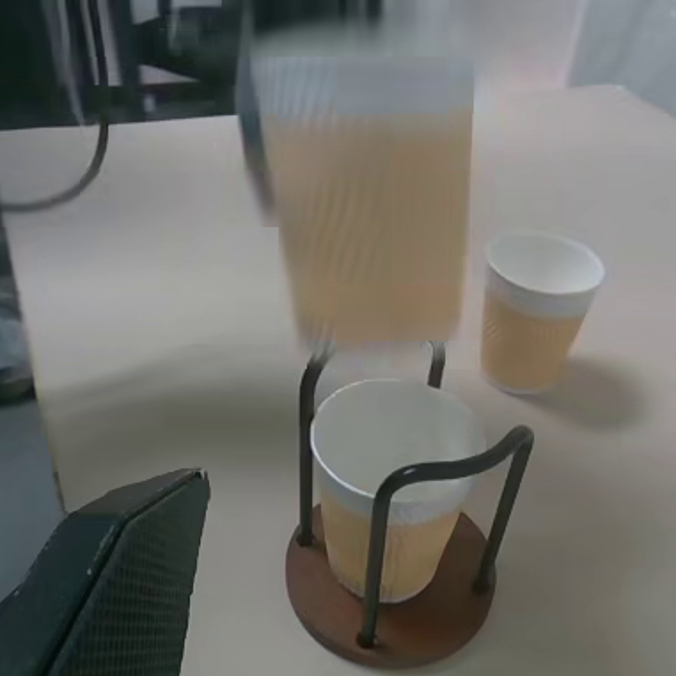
- The holder seen at (437, 621) and the cup seen at (543, 275): distance?
- About 21.9 cm
- i wonder if the cup seen at (543, 275) is wider than 10 cm
Write 1 for yes and 0 for no.
- 0
- Check the length of the cup seen at (543, 275).
- About 9.8 cm
